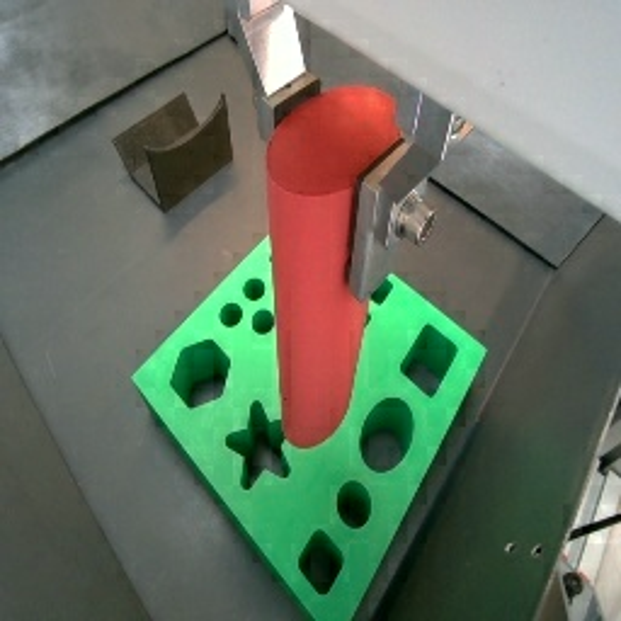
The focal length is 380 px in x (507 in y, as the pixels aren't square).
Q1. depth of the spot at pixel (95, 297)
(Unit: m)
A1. Roughly 0.433m from the viewpoint.

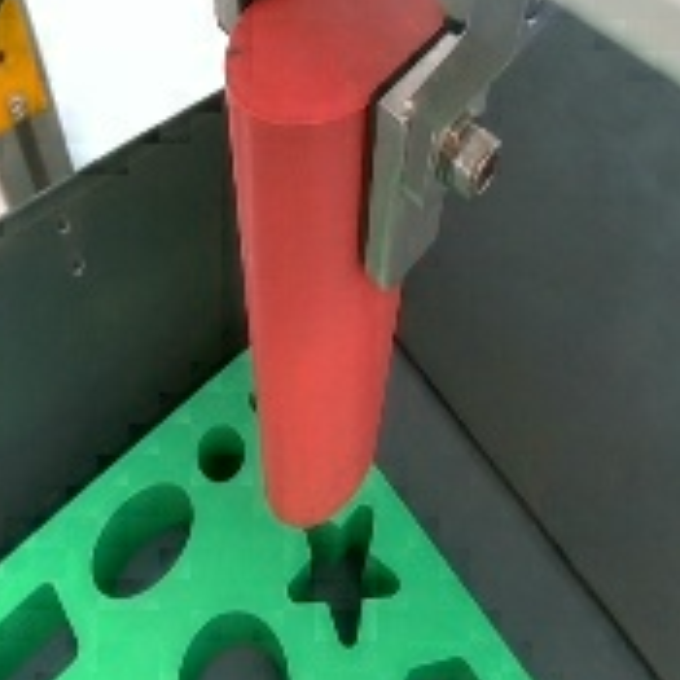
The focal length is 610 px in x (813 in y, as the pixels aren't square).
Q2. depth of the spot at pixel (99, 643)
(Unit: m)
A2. Roughly 0.288m from the viewpoint.

